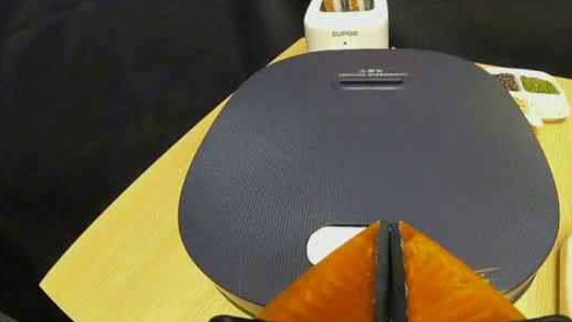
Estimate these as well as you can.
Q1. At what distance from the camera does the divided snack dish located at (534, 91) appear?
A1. Depth: 17.9in.

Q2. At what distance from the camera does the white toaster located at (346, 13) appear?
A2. Depth: 17.6in.

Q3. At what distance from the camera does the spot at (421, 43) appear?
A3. Depth: 25.8in.

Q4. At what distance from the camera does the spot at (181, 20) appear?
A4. Depth: 30.0in.

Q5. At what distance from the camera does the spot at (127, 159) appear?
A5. Depth: 33.5in.

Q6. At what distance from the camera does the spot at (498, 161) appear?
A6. Depth: 6.7in.

